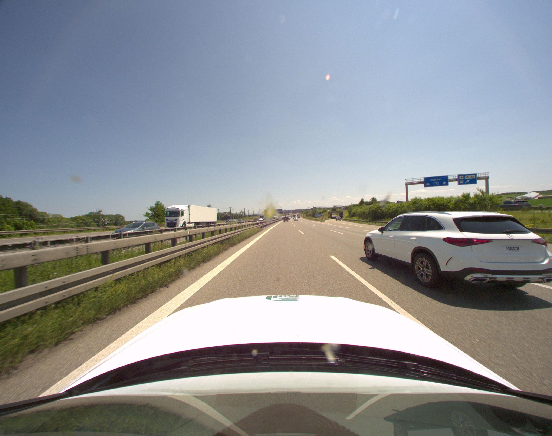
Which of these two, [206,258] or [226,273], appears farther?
[206,258]

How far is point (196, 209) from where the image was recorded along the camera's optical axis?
36.8m

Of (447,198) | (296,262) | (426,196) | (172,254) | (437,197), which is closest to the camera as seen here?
(172,254)

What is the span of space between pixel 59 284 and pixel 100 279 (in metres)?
0.66

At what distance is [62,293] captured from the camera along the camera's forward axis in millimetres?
2910

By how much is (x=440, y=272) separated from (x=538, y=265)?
1486mm

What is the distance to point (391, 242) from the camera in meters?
5.78

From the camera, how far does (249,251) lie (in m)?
9.51

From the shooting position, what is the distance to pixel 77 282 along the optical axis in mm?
3219

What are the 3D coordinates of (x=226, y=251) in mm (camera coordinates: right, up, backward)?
(-2486, -1609, -9571)

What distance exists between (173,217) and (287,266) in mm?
31032

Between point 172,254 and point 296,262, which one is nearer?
point 172,254

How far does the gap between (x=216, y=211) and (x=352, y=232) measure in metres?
34.2

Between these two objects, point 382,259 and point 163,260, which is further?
point 382,259

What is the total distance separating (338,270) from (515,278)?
11.9 ft

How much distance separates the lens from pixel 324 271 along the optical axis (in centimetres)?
584

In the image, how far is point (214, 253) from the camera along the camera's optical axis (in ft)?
27.7

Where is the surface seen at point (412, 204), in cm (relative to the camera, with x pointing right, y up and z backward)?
(2250, 198, -3497)

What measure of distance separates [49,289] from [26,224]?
36470mm

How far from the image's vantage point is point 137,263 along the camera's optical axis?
4594 millimetres

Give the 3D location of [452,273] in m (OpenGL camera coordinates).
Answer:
(3.14, -1.01, -3.76)

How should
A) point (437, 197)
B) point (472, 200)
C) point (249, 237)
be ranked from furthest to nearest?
point (437, 197) > point (472, 200) > point (249, 237)

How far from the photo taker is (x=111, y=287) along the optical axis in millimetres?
3472
